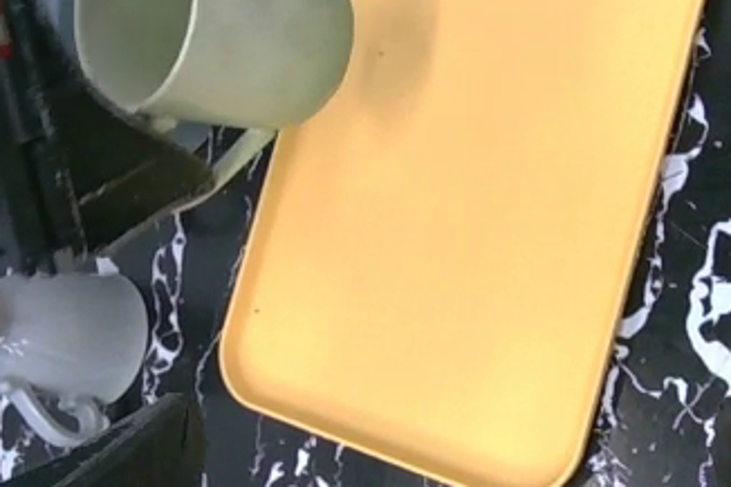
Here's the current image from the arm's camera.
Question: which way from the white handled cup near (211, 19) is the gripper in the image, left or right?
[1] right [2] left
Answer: [1]

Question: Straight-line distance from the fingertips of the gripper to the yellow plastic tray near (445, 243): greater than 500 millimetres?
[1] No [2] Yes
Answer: [1]

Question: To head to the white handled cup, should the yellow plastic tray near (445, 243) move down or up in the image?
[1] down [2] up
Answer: [2]

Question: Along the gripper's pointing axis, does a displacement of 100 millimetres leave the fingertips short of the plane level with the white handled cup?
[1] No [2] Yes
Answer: [2]

